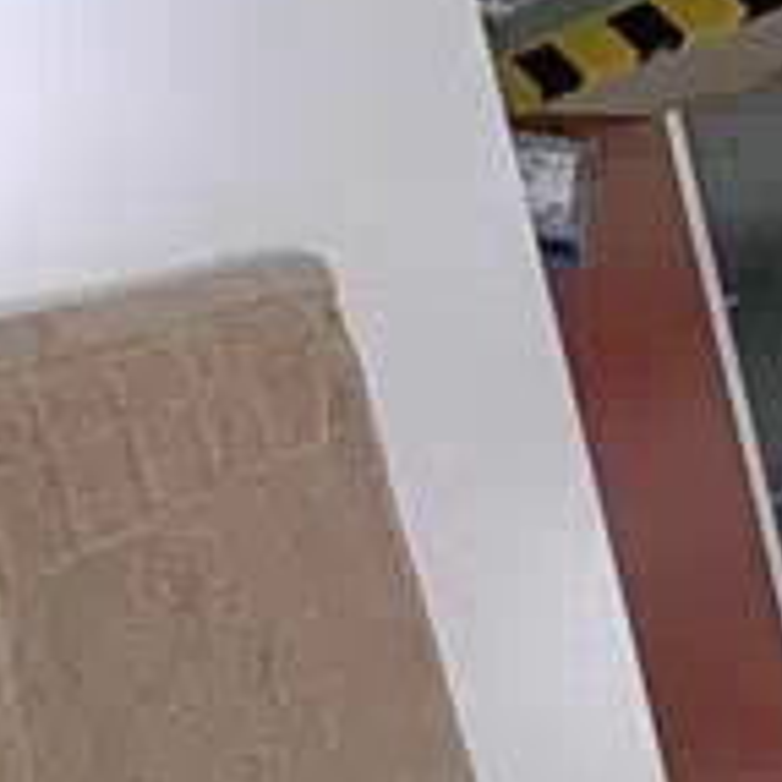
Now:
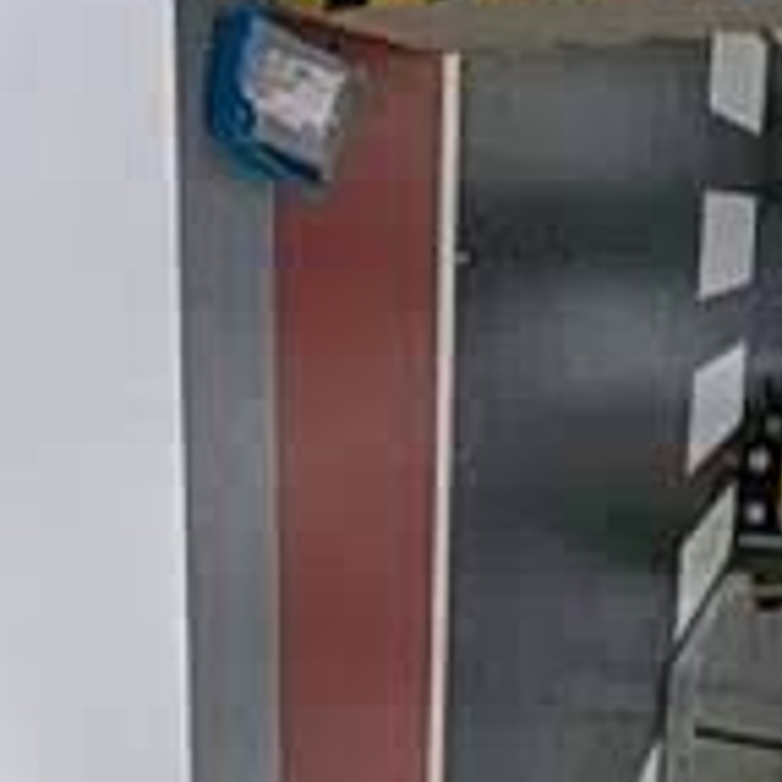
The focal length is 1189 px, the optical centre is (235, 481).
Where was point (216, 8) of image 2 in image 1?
hidden
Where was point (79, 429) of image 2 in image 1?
[498, 390]
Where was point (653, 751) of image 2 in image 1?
out of view
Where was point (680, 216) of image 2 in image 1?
out of view
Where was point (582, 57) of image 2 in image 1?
out of view
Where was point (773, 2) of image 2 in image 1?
out of view
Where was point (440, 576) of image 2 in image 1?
out of view
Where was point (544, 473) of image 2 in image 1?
out of view
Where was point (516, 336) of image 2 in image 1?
out of view
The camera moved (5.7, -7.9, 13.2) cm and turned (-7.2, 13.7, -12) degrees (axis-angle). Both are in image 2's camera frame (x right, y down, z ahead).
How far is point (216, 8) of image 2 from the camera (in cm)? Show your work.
Match in image 1: hidden, so can't triangulate
Depth ≈ 191.3 cm
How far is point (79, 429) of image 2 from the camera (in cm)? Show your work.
Match in image 1: (498, 390)
Lens distortion: small
Without the rotation = (498, 390) rotated by (7.2, -13.7, 12) degrees = (242, 269)
Disparity in x = 242 - 79 = 163 px
Pixels from centre = 242 - 235 = 7 px
Depth = (focal length × move right - pixels from centre × move ahead) / disparity = (1189 × 5.7 - 7 × 13.2) / 163 = (6777.3 - 92.4) / 163 = 6684.9 / 163 = 41.0 cm
